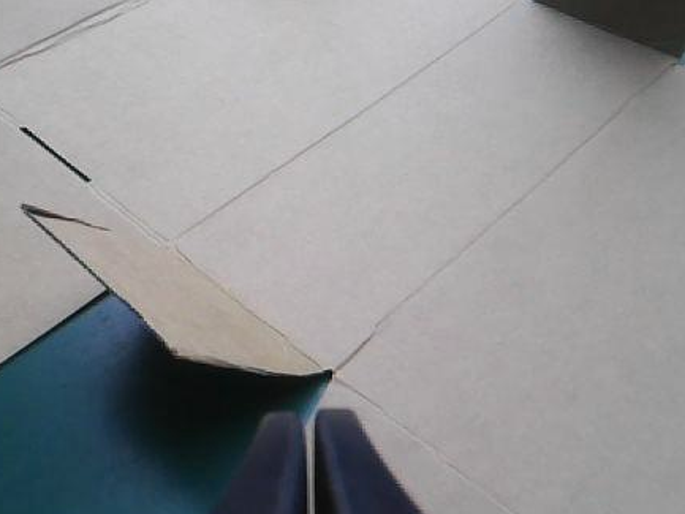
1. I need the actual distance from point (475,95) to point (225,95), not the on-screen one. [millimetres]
approximately 135 millimetres
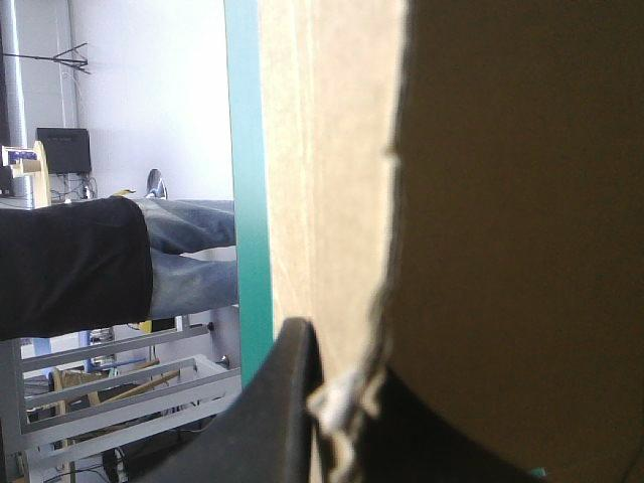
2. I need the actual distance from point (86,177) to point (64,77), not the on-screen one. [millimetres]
approximately 893 millimetres
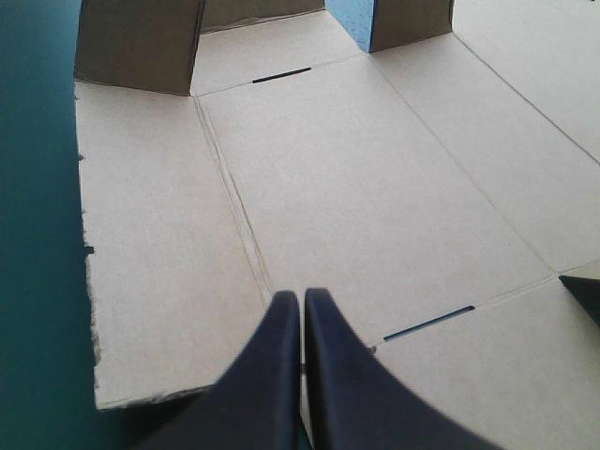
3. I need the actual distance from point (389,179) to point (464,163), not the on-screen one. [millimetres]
approximately 62 millimetres
